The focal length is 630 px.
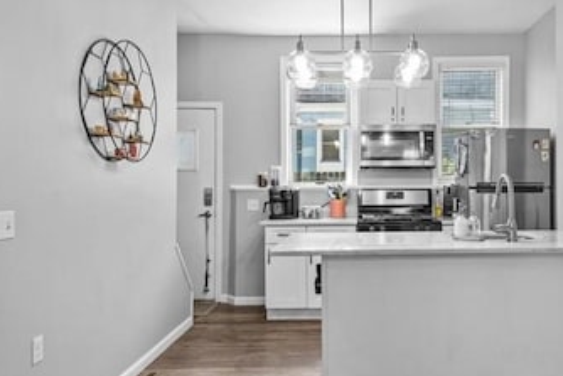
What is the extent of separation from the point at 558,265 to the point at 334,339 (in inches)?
49.7

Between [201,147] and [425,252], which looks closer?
[425,252]

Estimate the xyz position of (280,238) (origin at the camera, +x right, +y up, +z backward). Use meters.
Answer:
(0.00, -0.48, -6.04)

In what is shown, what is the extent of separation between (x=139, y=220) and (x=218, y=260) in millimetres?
2351

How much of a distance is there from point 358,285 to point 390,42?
377cm

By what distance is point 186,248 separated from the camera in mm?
6573

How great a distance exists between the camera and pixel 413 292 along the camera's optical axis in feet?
10.8

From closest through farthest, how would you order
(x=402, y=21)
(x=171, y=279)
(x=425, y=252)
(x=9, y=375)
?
(x=9, y=375), (x=425, y=252), (x=171, y=279), (x=402, y=21)

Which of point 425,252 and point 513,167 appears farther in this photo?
point 513,167

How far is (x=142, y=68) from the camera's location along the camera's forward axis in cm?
428

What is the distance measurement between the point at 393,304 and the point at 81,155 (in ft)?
5.91

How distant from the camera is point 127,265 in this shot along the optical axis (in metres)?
4.04

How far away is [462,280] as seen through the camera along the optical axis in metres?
3.28

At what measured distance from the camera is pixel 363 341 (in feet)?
10.9

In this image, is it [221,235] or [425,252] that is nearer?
[425,252]

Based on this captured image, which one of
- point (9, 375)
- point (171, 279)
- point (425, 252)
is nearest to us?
point (9, 375)

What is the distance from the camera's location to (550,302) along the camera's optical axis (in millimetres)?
3238

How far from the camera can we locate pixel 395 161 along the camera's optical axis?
6.09m

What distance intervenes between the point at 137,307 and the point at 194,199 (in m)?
2.44

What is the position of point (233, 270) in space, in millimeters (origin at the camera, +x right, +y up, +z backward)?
(-474, -838, -6510)

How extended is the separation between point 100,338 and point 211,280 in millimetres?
2977

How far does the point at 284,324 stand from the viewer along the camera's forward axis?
5600 millimetres

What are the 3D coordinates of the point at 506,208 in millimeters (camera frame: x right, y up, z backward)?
(1915, -173, -5179)
